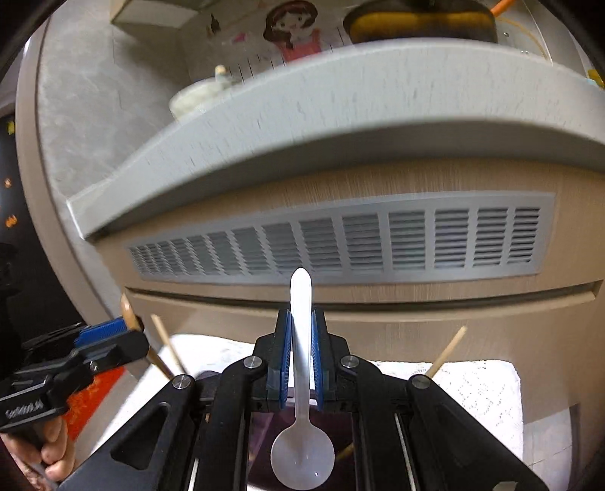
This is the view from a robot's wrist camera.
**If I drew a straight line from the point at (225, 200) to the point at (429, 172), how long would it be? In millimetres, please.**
182 millimetres.

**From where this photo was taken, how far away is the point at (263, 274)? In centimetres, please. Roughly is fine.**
25 centimetres.

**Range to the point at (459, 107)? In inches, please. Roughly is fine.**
4 inches.

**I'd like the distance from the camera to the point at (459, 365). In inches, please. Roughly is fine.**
8 inches.

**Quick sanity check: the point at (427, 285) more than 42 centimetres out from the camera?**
No.

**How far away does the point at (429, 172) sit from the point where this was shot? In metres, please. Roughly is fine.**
0.14 metres.

